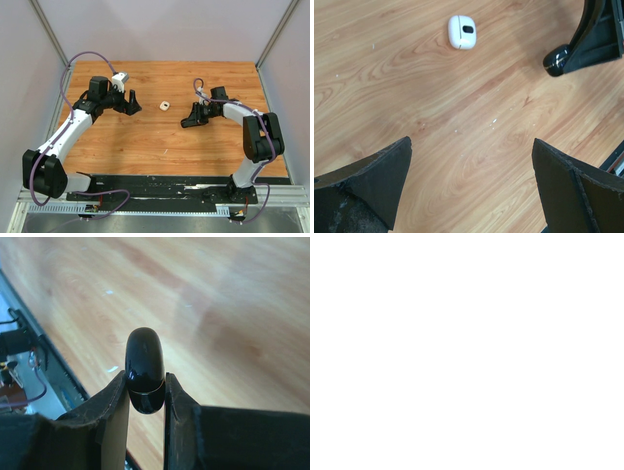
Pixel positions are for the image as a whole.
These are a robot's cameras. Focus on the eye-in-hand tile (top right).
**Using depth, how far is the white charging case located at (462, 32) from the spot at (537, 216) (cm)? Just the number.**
33.9

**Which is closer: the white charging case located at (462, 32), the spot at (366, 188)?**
spot at (366, 188)

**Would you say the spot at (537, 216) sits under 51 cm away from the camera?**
yes

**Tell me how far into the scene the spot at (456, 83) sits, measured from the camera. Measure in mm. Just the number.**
343

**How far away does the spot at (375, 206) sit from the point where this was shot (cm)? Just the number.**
9.5

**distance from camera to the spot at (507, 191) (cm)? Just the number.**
35.4

